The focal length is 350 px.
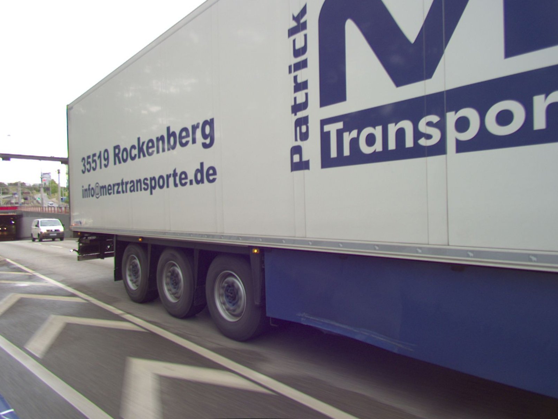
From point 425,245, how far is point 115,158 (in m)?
5.38

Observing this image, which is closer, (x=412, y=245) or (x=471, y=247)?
(x=471, y=247)

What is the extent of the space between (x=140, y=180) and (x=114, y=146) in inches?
45.3

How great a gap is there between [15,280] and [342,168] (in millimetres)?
8822

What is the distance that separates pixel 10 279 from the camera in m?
8.04

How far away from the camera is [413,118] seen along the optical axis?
8.32ft

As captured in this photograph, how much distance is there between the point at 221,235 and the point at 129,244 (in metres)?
2.91

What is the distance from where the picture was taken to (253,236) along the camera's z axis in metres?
3.61

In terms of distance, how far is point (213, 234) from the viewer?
13.4 feet

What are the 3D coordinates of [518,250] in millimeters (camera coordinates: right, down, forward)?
(1394, 229, 2137)

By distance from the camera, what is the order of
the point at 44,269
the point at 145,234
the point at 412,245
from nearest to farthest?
the point at 412,245 < the point at 145,234 < the point at 44,269

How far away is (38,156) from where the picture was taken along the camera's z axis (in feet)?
73.4

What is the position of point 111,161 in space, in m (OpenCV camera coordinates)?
(-3.06, -0.86, 6.17)

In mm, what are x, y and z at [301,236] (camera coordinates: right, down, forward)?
(197, 236, 3132)

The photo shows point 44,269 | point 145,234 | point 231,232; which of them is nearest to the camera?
point 231,232

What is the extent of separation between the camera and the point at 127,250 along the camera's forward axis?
6.02 metres

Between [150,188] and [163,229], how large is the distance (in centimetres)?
70

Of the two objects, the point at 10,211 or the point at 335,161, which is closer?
the point at 335,161

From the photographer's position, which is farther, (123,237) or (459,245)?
(123,237)

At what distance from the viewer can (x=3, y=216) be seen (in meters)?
58.7

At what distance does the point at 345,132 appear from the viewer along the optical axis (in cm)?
291

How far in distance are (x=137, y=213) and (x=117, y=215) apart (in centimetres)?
77

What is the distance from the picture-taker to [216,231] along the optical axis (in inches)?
161
